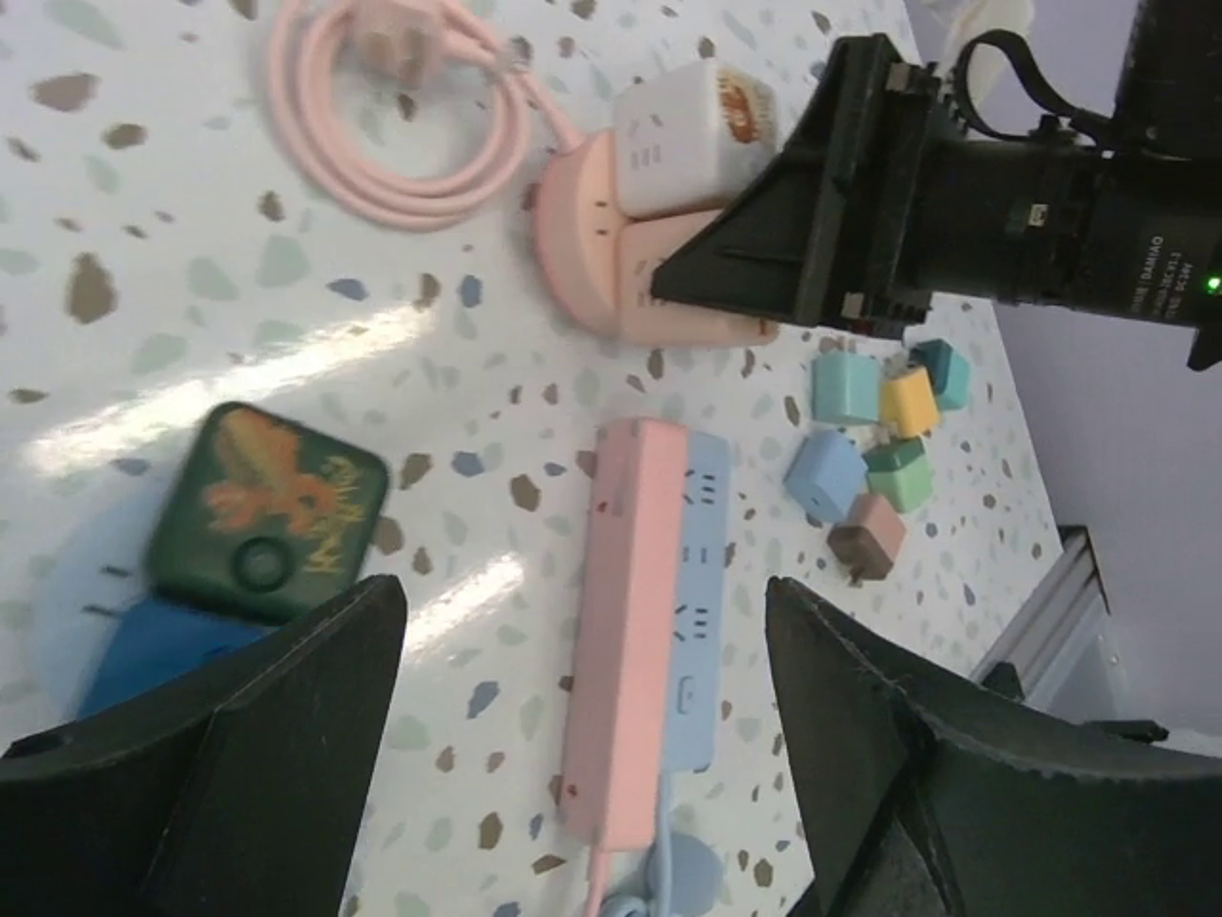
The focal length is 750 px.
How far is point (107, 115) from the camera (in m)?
0.267
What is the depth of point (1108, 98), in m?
0.557
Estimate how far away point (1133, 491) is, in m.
0.669
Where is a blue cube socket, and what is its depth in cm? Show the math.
Pixel: (825, 478)
Opposite edges: (805, 513), (847, 440)
Apparent size = √((847 − 805)² + (513 − 440)²) = 84 px
Physical size ≈ 5.3 cm
Depth = focal length × physical size / apparent size = 750 × 5.3 / 84 = 47.3 cm
